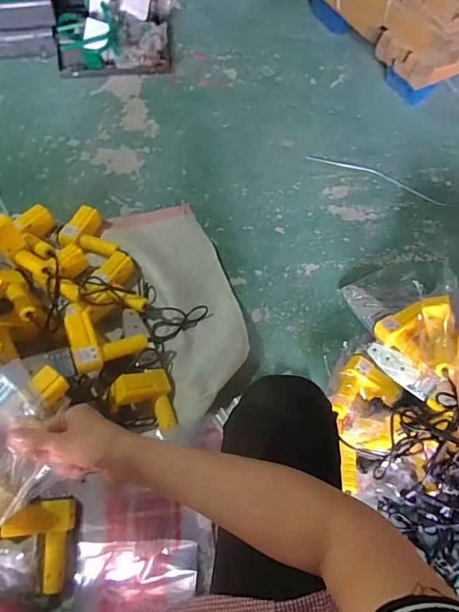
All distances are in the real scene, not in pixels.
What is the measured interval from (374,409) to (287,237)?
513 mm

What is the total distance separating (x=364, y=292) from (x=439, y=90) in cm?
91.1

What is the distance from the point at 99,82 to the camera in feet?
4.822

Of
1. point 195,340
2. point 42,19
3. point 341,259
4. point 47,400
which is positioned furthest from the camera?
point 42,19

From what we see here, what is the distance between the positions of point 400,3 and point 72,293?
47.36 inches

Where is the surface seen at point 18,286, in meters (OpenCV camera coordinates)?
(-0.454, -0.040, 0.968)

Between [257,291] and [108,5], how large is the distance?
114.3 cm

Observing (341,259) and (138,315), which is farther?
(341,259)

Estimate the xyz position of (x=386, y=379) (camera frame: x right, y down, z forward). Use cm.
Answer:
(33.2, 15.5, 92.4)

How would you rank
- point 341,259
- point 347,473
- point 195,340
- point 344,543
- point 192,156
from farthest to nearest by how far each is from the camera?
point 192,156, point 341,259, point 195,340, point 347,473, point 344,543

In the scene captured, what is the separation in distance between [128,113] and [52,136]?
239 millimetres

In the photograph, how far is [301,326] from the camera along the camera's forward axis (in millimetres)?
1060

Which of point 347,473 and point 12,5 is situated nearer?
point 347,473

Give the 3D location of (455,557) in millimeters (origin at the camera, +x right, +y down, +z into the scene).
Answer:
(411, 457, 783)

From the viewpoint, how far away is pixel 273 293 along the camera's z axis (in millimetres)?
1103

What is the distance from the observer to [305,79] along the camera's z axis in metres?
1.526

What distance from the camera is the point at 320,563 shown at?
36.2 cm

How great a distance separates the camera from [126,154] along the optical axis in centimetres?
131.8

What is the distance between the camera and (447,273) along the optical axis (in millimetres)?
1019

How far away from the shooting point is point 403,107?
149.1cm

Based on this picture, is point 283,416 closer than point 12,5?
Yes

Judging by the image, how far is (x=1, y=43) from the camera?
4.747 ft

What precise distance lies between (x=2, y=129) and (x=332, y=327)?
1123 mm
